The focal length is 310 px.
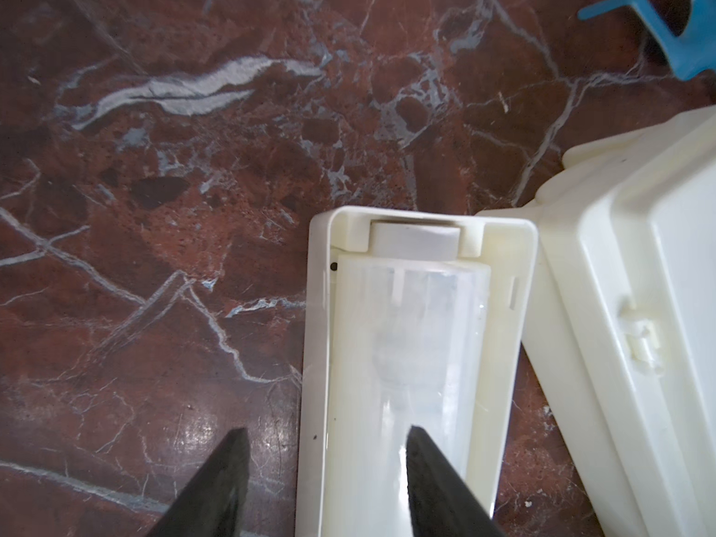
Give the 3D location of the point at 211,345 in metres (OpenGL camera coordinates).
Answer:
(-0.083, -0.041, -0.168)

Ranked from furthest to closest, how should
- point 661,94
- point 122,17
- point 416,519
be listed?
point 661,94, point 122,17, point 416,519

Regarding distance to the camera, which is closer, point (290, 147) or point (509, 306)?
point (509, 306)

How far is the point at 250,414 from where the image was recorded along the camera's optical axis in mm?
180

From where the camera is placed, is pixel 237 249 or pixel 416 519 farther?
pixel 237 249

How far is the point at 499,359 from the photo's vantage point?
0.146 metres

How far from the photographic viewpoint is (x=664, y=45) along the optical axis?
199 mm

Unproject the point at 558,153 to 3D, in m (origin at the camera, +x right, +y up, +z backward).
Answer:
(0.127, 0.069, -0.215)

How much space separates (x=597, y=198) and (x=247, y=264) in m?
0.159

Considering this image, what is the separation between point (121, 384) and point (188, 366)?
0.117ft

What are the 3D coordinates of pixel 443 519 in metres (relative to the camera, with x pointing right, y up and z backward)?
(0.018, -0.050, -0.069)

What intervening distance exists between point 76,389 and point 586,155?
312mm

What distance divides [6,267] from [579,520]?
1.379 feet

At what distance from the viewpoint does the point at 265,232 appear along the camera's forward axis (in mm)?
168

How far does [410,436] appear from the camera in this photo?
0.306 feet

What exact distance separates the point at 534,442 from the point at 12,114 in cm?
36.4

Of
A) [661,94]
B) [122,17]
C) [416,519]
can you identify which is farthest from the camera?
[661,94]

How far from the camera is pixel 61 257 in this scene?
0.461ft

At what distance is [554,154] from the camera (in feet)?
0.702

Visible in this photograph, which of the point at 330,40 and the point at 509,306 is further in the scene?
the point at 330,40

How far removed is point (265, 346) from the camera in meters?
0.177

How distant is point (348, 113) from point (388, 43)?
4.2 cm

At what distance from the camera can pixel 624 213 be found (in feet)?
0.415
